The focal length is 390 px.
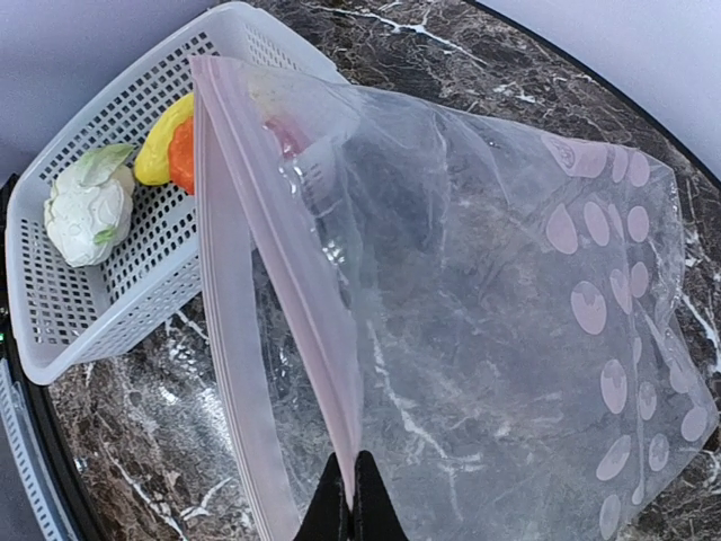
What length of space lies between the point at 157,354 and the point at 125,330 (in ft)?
0.192

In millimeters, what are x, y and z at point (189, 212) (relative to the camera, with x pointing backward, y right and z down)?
(-366, -162, -59)

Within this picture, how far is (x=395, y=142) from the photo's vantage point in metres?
0.317

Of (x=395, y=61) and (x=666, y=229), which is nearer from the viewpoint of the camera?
(x=666, y=229)

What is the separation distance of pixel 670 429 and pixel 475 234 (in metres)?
0.235

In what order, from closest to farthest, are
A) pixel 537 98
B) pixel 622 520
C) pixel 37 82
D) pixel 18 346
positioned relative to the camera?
pixel 622 520 < pixel 18 346 < pixel 537 98 < pixel 37 82

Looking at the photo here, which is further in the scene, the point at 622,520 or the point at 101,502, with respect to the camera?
the point at 101,502

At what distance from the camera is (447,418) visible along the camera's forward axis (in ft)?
0.862

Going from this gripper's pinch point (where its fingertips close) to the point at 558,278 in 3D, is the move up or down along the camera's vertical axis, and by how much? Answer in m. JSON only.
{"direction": "up", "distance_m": 0.046}

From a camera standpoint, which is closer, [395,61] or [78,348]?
[78,348]

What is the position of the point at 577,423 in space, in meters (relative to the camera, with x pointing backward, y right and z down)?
(-0.239, 0.170, 0.113)

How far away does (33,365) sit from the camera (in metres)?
0.234

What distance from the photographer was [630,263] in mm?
263

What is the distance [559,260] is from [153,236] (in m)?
0.385

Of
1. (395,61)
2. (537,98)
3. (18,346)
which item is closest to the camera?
(18,346)

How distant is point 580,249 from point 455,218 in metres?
0.109

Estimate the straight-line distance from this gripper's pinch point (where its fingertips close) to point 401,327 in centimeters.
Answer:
20.3

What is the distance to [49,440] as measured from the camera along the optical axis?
32.8 centimetres

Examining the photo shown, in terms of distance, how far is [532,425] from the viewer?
247 millimetres

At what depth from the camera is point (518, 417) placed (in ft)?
0.824

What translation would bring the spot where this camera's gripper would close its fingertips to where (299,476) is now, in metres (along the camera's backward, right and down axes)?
(-0.176, -0.040, 0.107)

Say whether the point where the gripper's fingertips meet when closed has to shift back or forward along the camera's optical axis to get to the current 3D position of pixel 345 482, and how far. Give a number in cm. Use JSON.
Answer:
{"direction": "back", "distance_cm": 1.8}

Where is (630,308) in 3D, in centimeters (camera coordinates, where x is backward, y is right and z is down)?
(-25.4, 22.6, 3.0)

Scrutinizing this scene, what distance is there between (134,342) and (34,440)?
0.235 metres

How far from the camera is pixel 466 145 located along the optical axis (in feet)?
1.056

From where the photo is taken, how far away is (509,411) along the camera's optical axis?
254mm

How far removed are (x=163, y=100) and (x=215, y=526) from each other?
0.428m
